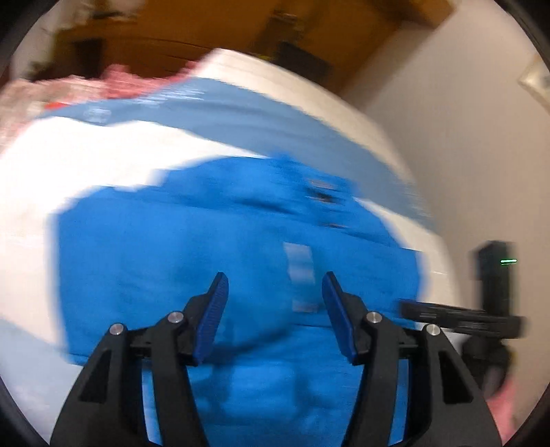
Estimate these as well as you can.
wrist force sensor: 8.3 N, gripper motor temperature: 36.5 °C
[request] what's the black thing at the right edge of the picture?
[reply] it looks like another robot gripper, and it's blurry.
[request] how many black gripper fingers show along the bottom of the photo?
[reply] there are two black gripper fingers.
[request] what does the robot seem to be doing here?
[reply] folding or arranging clothing
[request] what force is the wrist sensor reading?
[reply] the wrist force sensor reads 8.3 N.
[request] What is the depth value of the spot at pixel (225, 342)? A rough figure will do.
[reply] 17 cm
